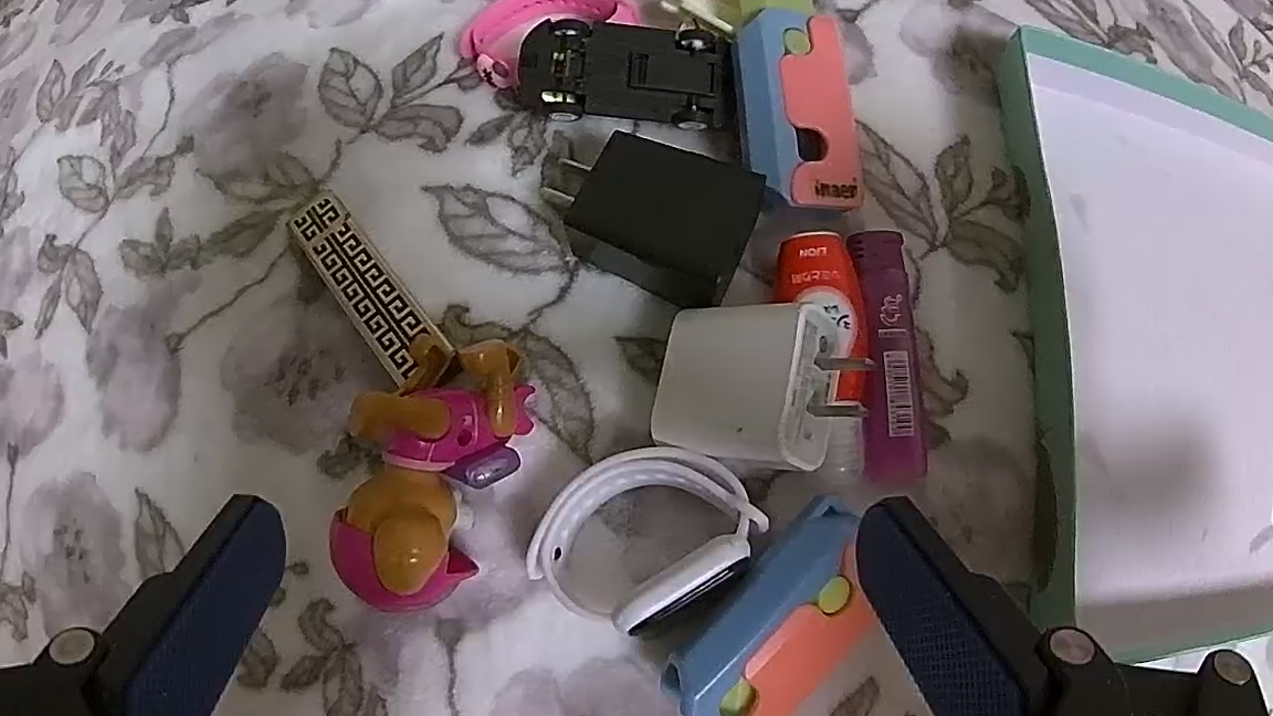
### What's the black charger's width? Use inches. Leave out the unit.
2.1

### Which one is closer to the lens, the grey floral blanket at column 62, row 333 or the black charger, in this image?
black charger

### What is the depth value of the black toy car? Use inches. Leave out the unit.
8.7

